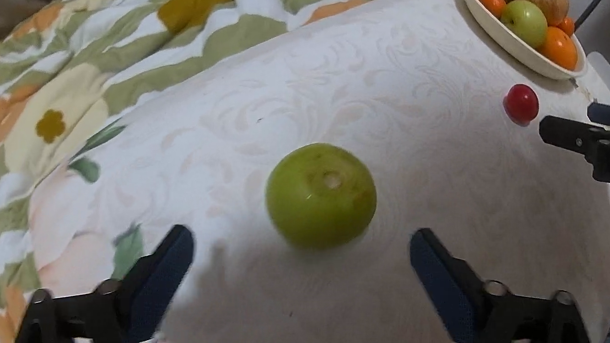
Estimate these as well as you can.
Operator: Seen from the camera, does reaching the green apple at (x=321, y=191) from its left put the hand between the small red fruit at (x=520, y=103) and the green apple at (x=321, y=191)?
Robot: No
Operator: Reading the picture upward from its lower edge, which comes last, the green apple at (x=321, y=191) or the small red fruit at (x=520, y=103)?
Robot: The small red fruit
Operator: Suppose a laser rangefinder on the camera measures both. Which reflection returns later, the green apple at (x=321, y=191) or the small red fruit at (x=520, y=103)?
Robot: The small red fruit
Operator: Which direction, left or right, is a sideways-moving arm going if it passes over the green apple at (x=321, y=191) before the small red fruit at (x=520, y=103)?
Robot: Right
